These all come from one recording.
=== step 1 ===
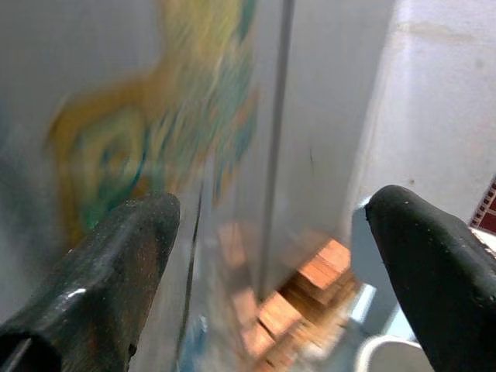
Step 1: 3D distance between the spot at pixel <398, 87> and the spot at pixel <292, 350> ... 72.5 cm.
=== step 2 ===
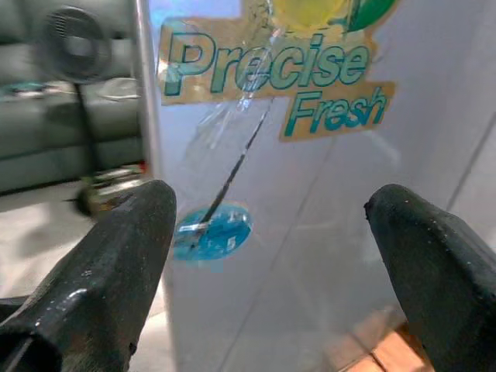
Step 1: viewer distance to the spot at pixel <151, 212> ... 8.1 cm.
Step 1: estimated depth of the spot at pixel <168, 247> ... 9.5 cm.
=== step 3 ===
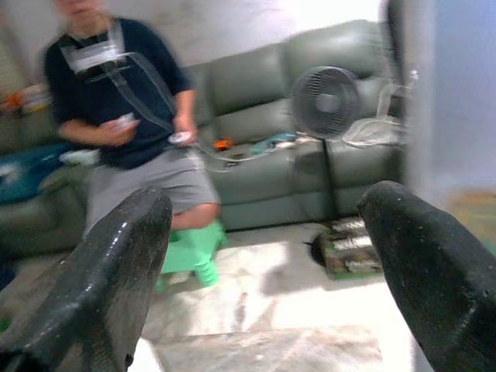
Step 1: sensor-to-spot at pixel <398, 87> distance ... 72.7 cm.
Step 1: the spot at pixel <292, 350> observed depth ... 84.9 cm.
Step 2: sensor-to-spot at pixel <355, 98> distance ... 27.9 cm.
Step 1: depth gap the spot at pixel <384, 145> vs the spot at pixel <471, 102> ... 15.6 cm.
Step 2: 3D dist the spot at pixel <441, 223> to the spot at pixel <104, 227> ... 7.6 cm.
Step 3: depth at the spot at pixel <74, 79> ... 103.1 cm.
